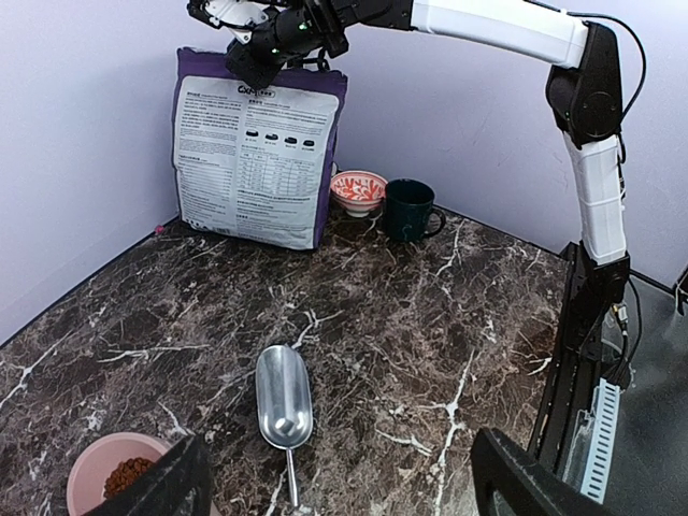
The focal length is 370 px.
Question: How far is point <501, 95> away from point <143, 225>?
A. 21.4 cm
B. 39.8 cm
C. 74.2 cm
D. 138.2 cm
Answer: C. 74.2 cm

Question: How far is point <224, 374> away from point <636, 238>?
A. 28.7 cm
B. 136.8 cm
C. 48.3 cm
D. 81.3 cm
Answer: D. 81.3 cm

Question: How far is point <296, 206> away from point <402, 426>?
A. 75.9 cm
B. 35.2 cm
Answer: B. 35.2 cm

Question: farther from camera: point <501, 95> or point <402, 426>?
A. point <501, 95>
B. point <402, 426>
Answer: A. point <501, 95>

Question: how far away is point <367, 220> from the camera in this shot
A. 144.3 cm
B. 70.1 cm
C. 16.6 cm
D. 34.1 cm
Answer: B. 70.1 cm

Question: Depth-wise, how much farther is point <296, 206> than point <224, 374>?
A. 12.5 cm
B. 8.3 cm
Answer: A. 12.5 cm

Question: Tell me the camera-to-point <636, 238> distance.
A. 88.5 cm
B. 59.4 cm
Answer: B. 59.4 cm

